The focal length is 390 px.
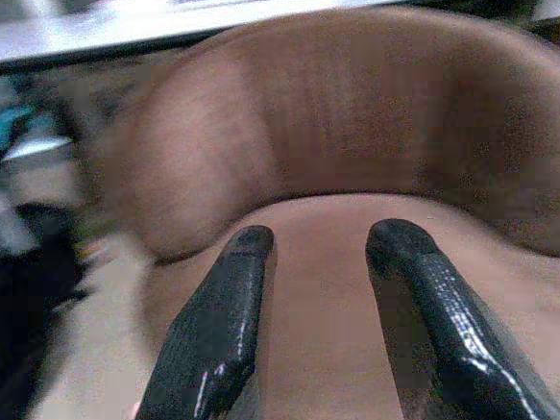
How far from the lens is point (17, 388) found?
2.921ft

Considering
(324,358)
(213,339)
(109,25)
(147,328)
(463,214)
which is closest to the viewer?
(213,339)

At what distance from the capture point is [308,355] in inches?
21.10

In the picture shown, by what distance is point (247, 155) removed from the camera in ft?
2.604

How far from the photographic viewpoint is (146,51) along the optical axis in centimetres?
85.3

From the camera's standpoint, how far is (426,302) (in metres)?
0.065

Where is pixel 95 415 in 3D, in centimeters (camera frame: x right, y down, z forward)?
(-40.9, 45.7, 89.4)

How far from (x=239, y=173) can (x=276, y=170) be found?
0.277 feet

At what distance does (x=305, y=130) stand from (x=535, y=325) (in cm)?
52.0

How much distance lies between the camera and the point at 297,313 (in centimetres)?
57.7

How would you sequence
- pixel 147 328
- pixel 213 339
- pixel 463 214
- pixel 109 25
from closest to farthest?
pixel 213 339 → pixel 147 328 → pixel 463 214 → pixel 109 25

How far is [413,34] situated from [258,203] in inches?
18.37

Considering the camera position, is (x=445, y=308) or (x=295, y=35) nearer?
(x=445, y=308)

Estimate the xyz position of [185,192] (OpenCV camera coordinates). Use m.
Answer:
(-0.166, -0.031, 0.701)

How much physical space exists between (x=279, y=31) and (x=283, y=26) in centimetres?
1.6

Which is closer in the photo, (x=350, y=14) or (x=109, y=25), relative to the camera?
(x=350, y=14)

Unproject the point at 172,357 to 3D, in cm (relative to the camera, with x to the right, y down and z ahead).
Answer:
(-1.6, 2.2, 6.1)

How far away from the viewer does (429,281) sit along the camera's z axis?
0.224 ft

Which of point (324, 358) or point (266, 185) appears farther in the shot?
point (266, 185)

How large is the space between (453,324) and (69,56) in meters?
0.955

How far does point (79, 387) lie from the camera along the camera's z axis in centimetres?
95.5

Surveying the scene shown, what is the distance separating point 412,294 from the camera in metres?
0.069

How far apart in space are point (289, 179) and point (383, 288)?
0.759 m
